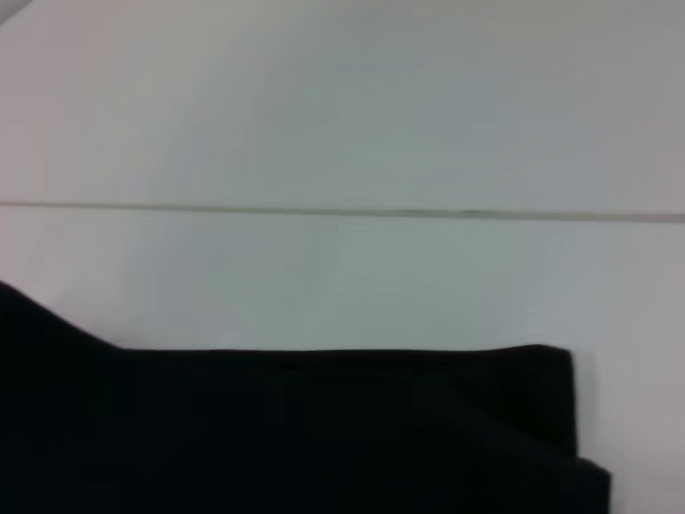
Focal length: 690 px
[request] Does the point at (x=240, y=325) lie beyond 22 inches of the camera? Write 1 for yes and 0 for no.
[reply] 0
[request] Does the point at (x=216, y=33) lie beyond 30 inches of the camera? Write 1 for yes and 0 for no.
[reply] 0
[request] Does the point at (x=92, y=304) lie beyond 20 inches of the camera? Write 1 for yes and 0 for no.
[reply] 0
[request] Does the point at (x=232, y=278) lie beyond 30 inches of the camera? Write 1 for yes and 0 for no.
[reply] 0
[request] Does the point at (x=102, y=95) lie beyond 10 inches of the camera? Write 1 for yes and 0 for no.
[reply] 1
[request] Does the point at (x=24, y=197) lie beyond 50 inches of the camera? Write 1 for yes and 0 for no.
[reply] 0
